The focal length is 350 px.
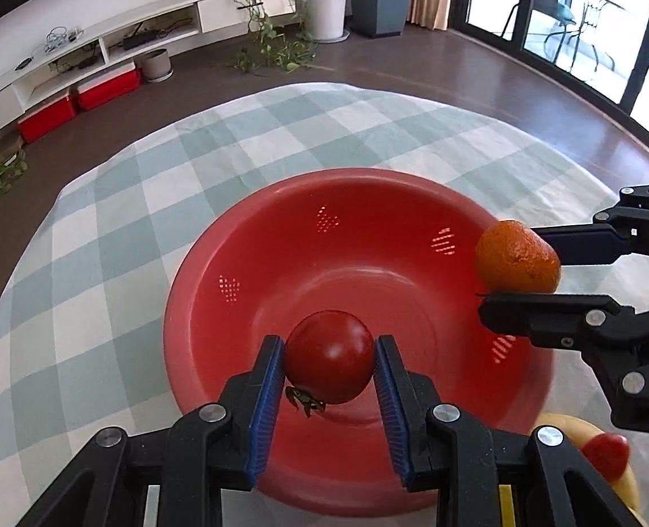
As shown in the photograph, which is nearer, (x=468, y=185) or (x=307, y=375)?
(x=307, y=375)

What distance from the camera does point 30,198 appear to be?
107.1cm

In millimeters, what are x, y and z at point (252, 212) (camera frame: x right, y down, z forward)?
(-46, -33, 221)

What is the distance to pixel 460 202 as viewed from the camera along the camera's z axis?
0.703 feet

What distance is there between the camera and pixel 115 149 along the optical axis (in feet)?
3.963

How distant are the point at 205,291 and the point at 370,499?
14.1cm

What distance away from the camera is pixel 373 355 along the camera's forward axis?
0.397 ft

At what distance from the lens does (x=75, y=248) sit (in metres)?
0.279

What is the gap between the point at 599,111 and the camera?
1.472 metres

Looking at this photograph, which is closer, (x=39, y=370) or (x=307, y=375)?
(x=307, y=375)

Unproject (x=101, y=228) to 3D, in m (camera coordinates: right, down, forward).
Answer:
(-0.218, -0.033, 0.293)

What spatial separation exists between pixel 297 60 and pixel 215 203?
5.126 feet

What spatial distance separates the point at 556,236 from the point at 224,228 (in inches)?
7.46

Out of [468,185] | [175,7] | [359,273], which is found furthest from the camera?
[175,7]

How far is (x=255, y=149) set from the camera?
36.5cm

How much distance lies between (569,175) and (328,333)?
1.253ft

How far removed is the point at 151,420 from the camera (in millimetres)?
193

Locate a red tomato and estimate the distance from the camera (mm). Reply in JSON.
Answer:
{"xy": [330, 357], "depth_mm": 117}

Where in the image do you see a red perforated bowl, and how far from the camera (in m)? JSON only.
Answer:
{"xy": [248, 257], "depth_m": 0.223}
